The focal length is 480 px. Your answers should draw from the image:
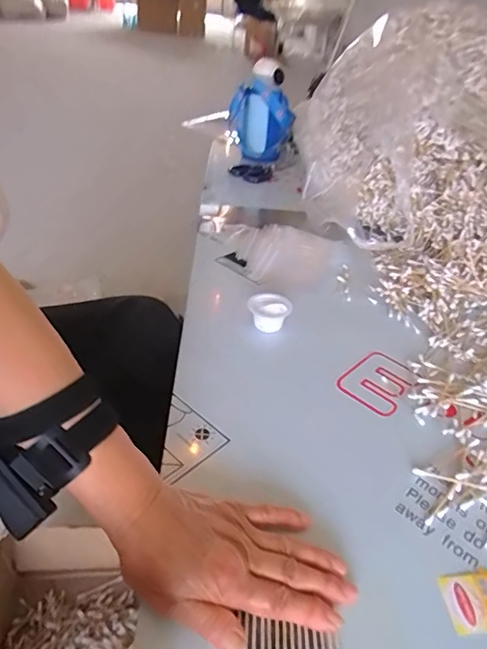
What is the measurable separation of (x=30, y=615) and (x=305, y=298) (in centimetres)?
59.9

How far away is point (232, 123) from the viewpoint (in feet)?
3.648

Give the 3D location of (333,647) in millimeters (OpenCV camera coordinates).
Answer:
(59, 212, 318)

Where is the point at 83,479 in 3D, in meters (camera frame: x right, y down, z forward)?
(-0.108, 0.104, 0.333)

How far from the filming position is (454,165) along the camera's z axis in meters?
0.746

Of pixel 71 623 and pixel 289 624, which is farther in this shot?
pixel 71 623

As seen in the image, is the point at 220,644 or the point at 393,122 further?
the point at 393,122

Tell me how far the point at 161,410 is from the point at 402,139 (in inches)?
20.59

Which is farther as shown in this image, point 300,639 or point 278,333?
point 278,333

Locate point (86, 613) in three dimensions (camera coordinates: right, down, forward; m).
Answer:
(-0.225, 0.416, 0.716)

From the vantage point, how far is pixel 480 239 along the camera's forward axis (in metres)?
0.710

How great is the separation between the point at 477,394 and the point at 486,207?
35.4cm

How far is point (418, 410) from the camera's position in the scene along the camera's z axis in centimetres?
49.7

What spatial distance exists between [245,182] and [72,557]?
2.463 ft

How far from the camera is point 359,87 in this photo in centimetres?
77.6

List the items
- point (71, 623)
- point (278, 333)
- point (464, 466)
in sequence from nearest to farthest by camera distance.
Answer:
1. point (464, 466)
2. point (278, 333)
3. point (71, 623)

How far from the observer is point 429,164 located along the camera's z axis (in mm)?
764

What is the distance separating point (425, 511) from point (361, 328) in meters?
0.262

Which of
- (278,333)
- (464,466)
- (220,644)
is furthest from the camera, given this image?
(278,333)

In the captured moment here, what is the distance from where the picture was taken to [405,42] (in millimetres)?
773

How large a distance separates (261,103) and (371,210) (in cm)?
42.2

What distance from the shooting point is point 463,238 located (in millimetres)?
724

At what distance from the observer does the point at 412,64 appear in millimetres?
735
